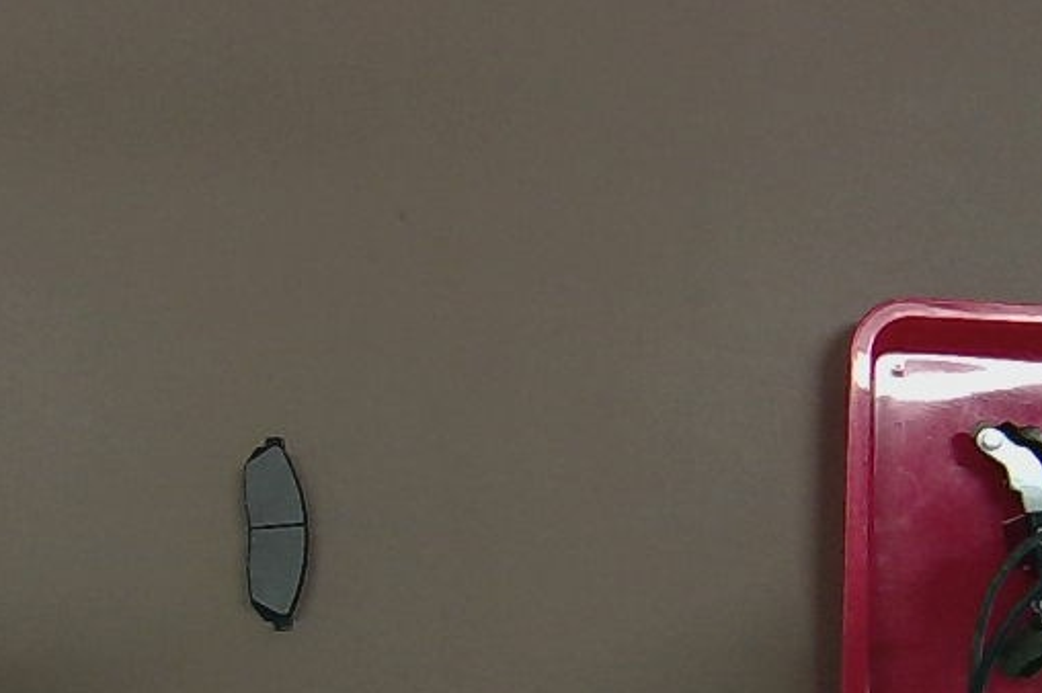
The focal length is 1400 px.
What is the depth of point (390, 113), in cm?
88.6
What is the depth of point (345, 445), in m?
0.866
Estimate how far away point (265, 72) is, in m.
0.887
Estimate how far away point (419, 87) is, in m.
0.885
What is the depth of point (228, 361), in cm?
87.1
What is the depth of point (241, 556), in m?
0.851
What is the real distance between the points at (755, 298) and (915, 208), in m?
0.116
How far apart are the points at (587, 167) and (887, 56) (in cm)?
20.3
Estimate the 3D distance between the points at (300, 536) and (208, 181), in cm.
23.3
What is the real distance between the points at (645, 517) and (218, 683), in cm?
27.8
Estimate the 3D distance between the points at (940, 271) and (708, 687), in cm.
30.0
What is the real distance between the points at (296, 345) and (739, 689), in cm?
34.2
